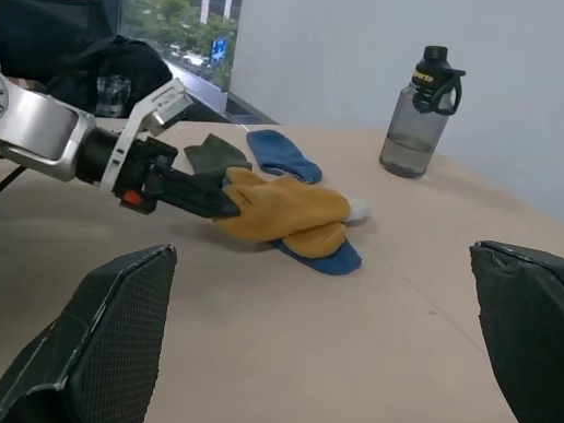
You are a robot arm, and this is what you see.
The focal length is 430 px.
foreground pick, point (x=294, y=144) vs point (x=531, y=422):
point (x=531, y=422)
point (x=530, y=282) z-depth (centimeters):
7.5
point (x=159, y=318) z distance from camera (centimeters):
8.8
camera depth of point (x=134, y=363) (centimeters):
7.5
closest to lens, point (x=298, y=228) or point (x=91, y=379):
point (x=91, y=379)
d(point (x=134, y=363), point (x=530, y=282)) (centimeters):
7.1
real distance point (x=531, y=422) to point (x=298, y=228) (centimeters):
36.2
